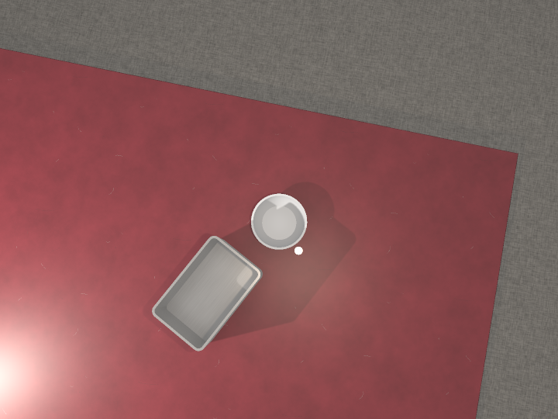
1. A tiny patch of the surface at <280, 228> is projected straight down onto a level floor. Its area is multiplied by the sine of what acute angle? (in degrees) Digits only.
90
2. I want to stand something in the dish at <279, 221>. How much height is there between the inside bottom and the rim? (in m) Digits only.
0.032
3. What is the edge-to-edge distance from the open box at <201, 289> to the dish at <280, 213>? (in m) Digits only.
0.046
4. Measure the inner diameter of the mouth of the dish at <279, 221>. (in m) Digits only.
0.115
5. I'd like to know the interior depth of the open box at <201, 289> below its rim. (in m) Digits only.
0.106
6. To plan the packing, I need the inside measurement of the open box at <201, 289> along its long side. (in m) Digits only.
0.195
